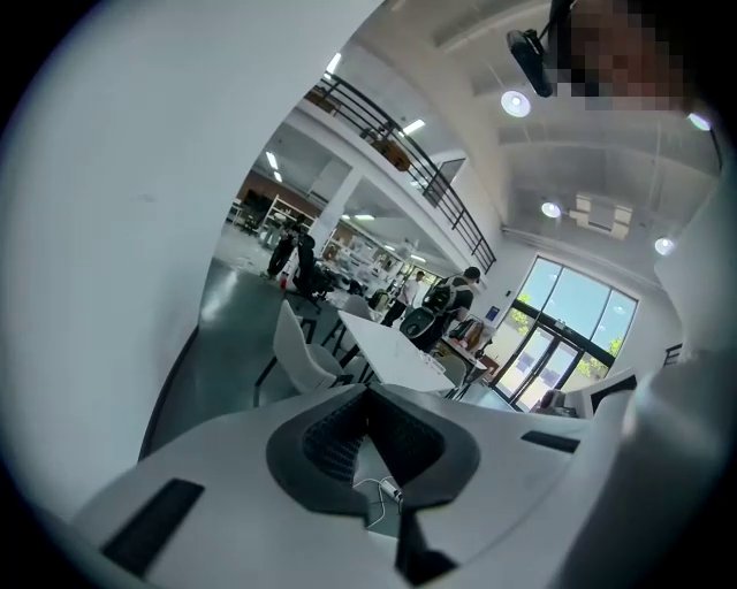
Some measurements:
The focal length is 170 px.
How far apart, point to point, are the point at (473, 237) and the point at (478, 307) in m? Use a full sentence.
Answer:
Taking depth into account, the point at (473, 237) and the point at (478, 307) are 2.33 meters apart.
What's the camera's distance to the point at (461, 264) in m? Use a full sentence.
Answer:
Along the camera's viewing axis, the point at (461, 264) is 4.47 meters out.
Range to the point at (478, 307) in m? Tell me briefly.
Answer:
The camera depth at the point at (478, 307) is 5.31 meters.
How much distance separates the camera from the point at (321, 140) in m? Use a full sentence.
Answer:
The distance between the lens and the point at (321, 140) is 2.12 meters.
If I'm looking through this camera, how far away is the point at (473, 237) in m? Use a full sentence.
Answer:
The estimated depth of the point at (473, 237) from the camera is 4.66 meters.
